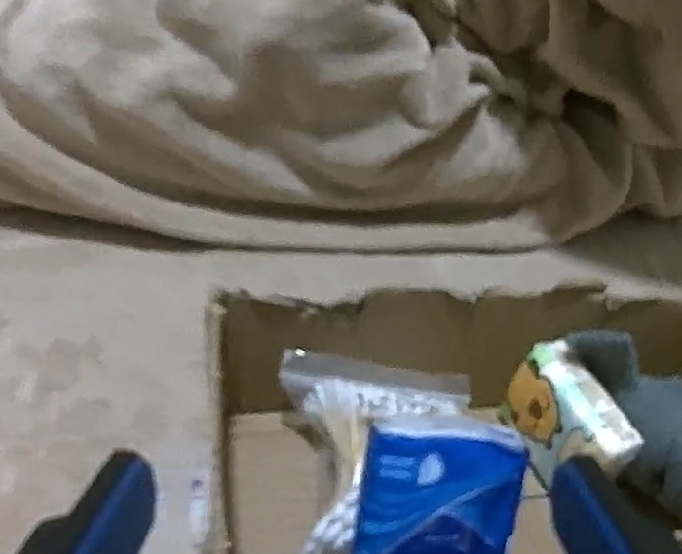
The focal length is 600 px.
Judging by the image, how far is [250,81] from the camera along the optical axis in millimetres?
322

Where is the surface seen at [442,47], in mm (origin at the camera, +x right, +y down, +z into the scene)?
(65, -148, 361)

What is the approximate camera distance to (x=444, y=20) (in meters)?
0.364

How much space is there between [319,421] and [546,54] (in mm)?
280

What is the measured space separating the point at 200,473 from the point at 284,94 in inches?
8.20

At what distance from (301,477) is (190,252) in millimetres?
174

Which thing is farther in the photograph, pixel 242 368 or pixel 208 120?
pixel 208 120

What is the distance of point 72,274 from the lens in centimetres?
33.2

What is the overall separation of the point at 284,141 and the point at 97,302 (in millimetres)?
142

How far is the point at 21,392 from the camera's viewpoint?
259 mm

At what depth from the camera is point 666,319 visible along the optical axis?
27.3cm

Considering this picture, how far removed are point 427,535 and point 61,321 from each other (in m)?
0.226

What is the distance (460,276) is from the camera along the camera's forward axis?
14.67 inches

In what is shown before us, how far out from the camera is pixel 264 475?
0.236 m

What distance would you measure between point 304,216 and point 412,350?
0.149 m

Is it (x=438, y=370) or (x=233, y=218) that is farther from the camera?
(x=233, y=218)

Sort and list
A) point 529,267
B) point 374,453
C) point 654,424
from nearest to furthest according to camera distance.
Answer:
point 374,453 < point 654,424 < point 529,267

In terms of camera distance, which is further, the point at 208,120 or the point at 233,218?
the point at 233,218

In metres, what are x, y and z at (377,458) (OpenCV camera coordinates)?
(0.011, 0.056, 0.179)

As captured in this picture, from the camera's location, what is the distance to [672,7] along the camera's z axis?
0.925ft

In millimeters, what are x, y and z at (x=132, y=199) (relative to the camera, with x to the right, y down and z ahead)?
(-130, -49, 355)

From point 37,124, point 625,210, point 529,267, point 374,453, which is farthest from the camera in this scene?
point 625,210

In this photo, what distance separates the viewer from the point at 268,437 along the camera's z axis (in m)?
0.250
